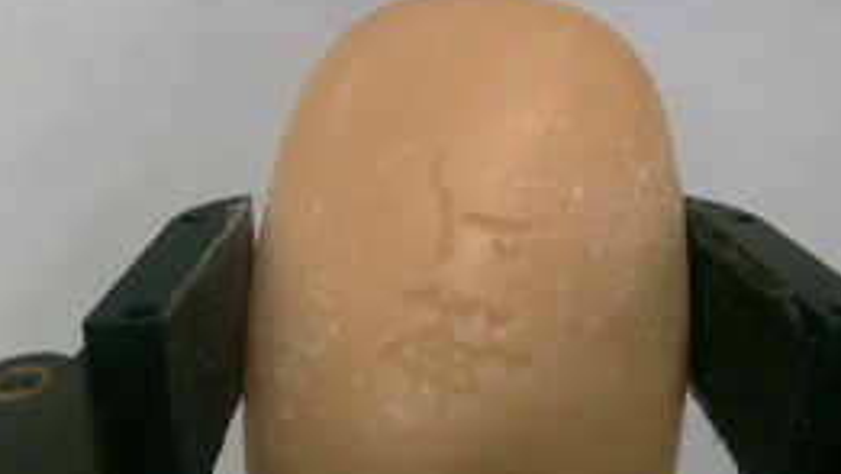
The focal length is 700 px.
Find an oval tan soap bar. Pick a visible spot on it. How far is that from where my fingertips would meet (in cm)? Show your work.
Where the fingertips would meet: pixel (446, 234), depth ≈ 10.8 cm
Oval tan soap bar: pixel (465, 378), depth ≈ 7.9 cm
Ahead = object depth - fingertip depth = 7.9 - 10.8 = -2.9 cm
Right of the fingertips ≈ 0.1 cm
Down from the fingertips ≈ 1.7 cm
Straight-line distance = √(ahead² + right² + down²) = √((-2.9)² + 0.1² + 1.7²) = 3.4 cm
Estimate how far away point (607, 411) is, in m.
0.083
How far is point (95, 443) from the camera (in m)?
0.065
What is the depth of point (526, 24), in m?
0.096
